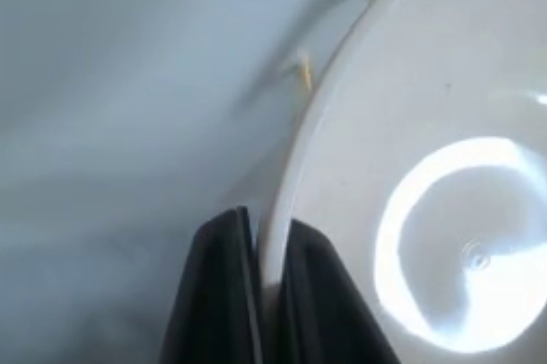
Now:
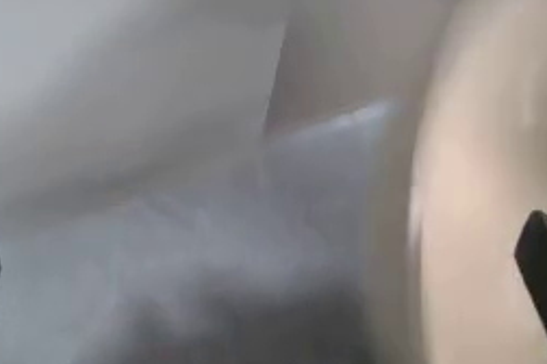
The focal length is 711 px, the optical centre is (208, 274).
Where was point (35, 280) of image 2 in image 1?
[6, 278]
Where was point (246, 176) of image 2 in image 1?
[181, 228]
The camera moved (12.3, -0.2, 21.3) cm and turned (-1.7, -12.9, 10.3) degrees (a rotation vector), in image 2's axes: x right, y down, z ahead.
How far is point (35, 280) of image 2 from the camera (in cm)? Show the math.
Same point in image 1: (6, 278)
Lens distortion: small
With the camera's turn undone = (6, 278) rotated by (1.7, 12.9, -10.3) degrees = (172, 278)
Shift in x = 172 - 35 = 137 px
Pixels from centre = 172 - 208 = -36 px
Depth = (focal length × move right - pixels from centre × move ahead) / shift = (711 × 12.3 - (-36) × 21.3) / 137 = (8745.3 - (-766.8)) / 137 = 9512.1 / 137 = 69.4 cm
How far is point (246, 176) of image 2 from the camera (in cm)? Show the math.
Same point in image 1: (181, 228)
Lens distortion: small
With the camera's turn undone = (181, 228) rotated by (1.7, 12.9, -10.3) degrees = (332, 197)
Shift in x = 332 - 246 = 86 px
Pixels from centre = 332 - 208 = 124 px
Depth = (focal length × move right - pixels from centre × move ahead) / shift = (711 × 12.3 - 124 × 21.3) / 86 = (8745.3 - 2641.2) / 86 = 6104.1 / 86 = 71.0 cm
